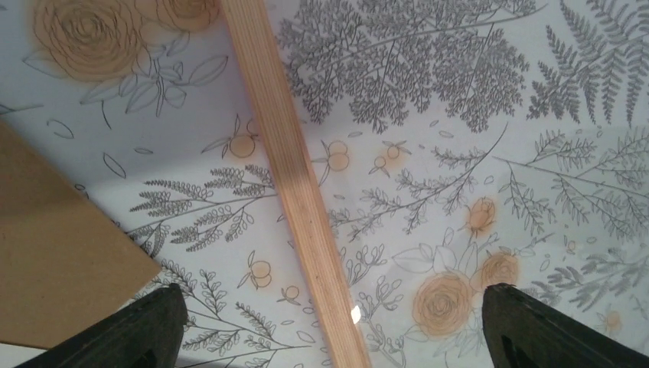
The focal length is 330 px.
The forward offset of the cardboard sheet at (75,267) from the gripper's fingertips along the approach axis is 3.9 centimetres.
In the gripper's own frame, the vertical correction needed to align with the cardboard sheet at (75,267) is 2.1 centimetres down.
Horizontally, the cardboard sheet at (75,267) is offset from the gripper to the left.
